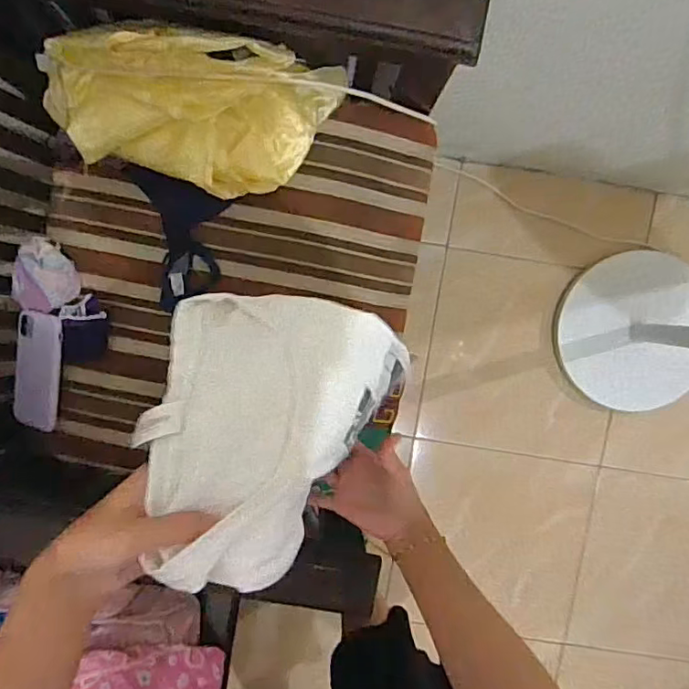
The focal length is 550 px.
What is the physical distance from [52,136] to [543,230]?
877 millimetres

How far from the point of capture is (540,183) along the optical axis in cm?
112.7

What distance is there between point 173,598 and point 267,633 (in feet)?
2.09

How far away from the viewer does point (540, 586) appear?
1.16 m

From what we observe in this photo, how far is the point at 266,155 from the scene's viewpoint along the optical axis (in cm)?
68.6

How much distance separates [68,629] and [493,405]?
0.99m

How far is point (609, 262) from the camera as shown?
3.832 feet

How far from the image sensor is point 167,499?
1.040 ft

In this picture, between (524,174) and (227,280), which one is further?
(524,174)

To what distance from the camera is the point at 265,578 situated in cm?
33.4

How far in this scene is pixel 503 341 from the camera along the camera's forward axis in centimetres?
117.7

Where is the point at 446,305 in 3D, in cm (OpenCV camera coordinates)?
(20.9, -8.0, 117.6)

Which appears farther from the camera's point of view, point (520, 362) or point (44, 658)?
point (520, 362)

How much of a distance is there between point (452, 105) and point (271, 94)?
537 millimetres

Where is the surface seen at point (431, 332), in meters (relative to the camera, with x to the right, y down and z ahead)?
(0.179, -0.025, 1.177)

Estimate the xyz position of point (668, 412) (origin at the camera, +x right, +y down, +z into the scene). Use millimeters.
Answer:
(671, 144, 1180)

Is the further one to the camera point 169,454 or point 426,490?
point 426,490

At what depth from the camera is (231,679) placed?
1166 millimetres

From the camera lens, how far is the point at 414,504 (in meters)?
0.52

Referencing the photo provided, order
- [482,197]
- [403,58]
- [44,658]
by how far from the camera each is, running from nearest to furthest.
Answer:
[44,658] < [403,58] < [482,197]

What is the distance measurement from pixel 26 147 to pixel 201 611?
0.63 metres

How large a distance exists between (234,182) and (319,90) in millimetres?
159

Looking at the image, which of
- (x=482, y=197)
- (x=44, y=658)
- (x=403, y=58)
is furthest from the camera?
(x=482, y=197)
